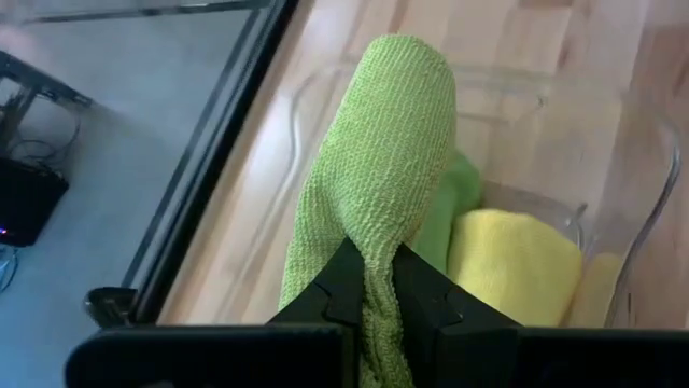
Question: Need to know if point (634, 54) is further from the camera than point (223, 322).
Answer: no

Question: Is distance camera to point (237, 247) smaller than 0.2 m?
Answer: no

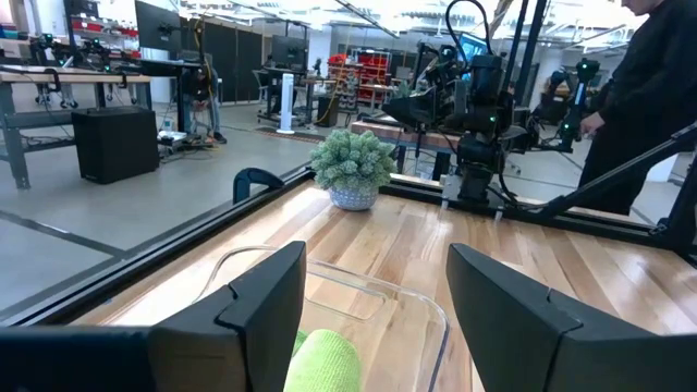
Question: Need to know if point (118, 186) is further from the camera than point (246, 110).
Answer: no

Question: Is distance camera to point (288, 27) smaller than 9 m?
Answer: yes

